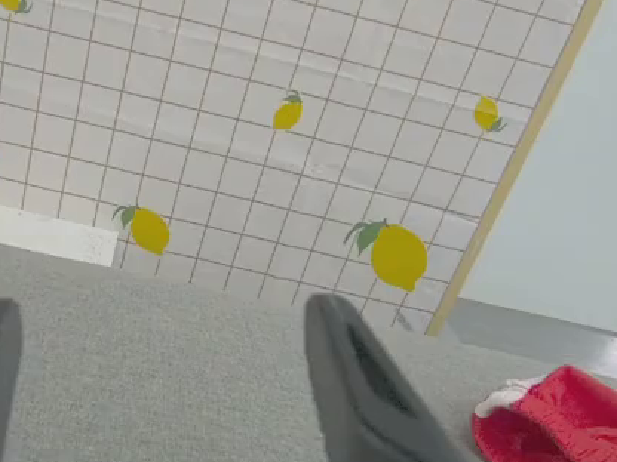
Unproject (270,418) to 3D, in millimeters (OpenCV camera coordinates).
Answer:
(-18, 89, 347)

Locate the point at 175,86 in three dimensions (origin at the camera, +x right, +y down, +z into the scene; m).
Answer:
(-0.161, -0.177, 0.878)

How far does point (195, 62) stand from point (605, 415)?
2.084ft

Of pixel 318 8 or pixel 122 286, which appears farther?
pixel 318 8

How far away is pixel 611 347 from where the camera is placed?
4.492 ft

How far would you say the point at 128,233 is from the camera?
952mm

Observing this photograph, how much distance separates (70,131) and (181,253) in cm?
22.4

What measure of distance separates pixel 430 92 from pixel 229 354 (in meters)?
0.62

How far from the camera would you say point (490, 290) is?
128.8cm

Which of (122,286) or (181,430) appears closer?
(181,430)

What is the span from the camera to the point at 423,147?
0.96 m

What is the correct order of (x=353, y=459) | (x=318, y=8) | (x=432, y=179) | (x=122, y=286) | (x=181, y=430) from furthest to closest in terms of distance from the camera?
(x=432, y=179)
(x=318, y=8)
(x=122, y=286)
(x=181, y=430)
(x=353, y=459)

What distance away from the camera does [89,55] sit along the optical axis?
0.84 m

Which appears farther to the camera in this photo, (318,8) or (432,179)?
(432,179)

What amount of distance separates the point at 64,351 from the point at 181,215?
0.62 m

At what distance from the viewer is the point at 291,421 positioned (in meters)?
0.35

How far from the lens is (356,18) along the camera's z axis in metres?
0.88

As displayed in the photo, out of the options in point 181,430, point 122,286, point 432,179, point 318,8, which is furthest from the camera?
point 432,179

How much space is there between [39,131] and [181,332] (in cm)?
57.6

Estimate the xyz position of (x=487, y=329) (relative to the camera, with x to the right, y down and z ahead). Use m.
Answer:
(0.290, 0.167, 1.312)

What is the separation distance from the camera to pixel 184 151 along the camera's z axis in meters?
0.92

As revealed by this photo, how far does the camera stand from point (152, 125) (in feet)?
2.93

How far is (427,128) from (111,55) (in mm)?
396
